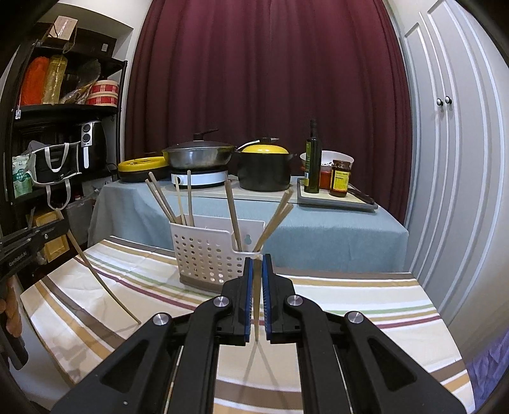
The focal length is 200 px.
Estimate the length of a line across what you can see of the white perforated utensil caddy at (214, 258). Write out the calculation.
Actual size ≈ 15.9 cm
Opposite edges: (211, 291), (218, 217)
Apparent size = √((218 − 211)² + (291 − 217)²) = 74 px
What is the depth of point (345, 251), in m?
0.550
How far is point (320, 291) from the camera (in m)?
0.393
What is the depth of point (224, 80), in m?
0.939
